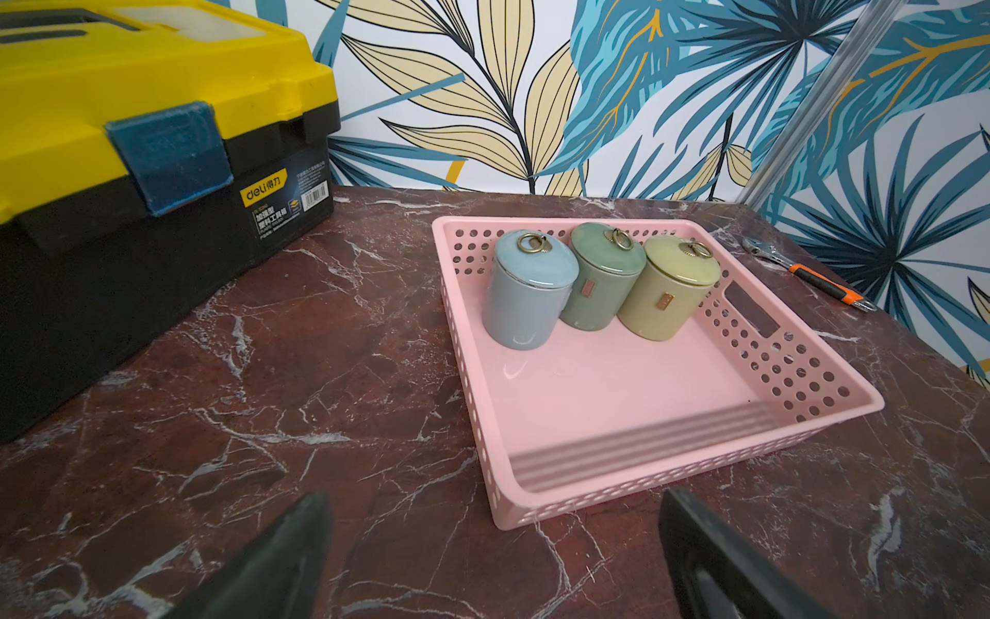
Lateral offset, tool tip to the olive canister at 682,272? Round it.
Roughly 19 cm to the right.

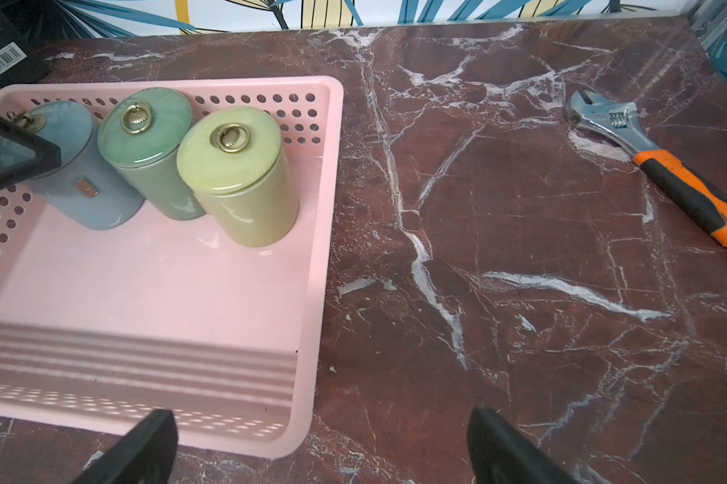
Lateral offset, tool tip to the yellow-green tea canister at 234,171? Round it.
Roughly 6 cm to the left.

